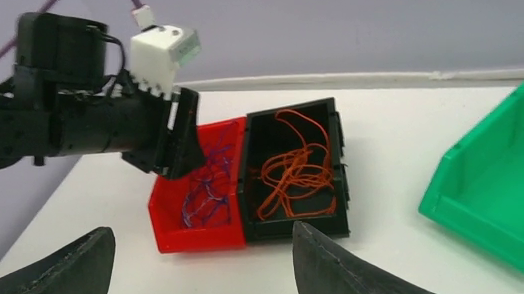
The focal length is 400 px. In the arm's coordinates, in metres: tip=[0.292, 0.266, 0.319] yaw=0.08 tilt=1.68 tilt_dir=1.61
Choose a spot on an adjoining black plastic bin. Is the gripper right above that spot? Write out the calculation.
Adjoining black plastic bin: at (270, 138)
Spot straight below the gripper: below the picture
Offset right in the picture ≈ -0.014 m
Offset up in the picture ≈ 0.355 m
Picture right, in the arm's axes = (cos(yaw), sin(yaw)) = (cos(0.08), sin(0.08)) = (0.997, 0.080)
Picture up, in the arm's axes = (-sin(yaw), cos(yaw)) = (-0.080, 0.997)
Move = offset right * picture right + offset up * picture up = -0.014 * (0.997, 0.080) + 0.355 * (-0.080, 0.997) = (-0.042, 0.353) m
Target = tip + move = (0.292, 0.266) + (-0.042, 0.353) = (0.250, 0.619) m
Distance to move = sqrt((-0.042)^2 + 0.353^2) = 0.355 m
Lined up (within 0.02 m)? 0.355 >= 0.02, so no
